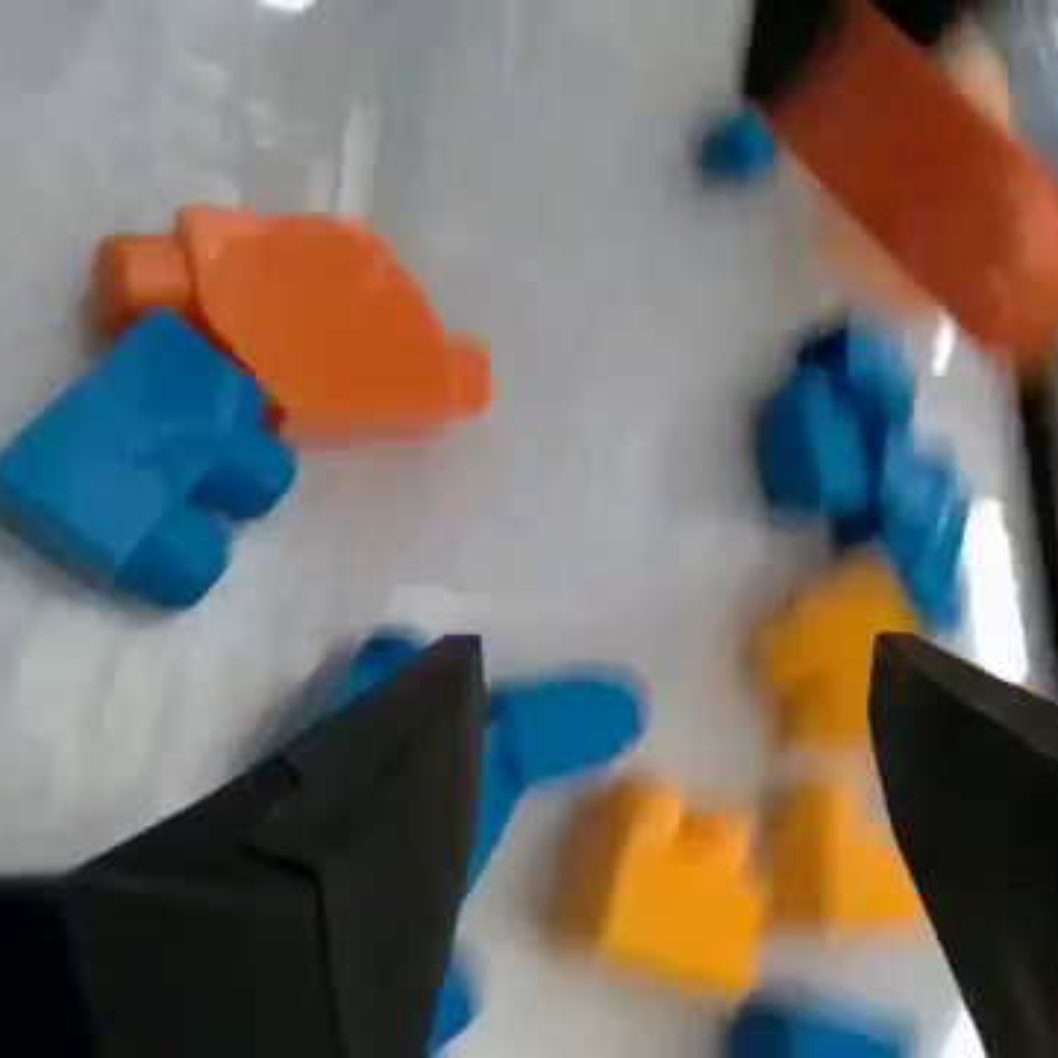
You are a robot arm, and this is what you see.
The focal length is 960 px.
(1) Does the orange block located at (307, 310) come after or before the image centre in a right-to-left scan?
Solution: after
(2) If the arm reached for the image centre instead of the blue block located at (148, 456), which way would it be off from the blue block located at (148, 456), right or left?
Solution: right
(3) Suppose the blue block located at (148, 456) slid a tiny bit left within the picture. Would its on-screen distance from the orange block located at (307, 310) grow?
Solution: yes
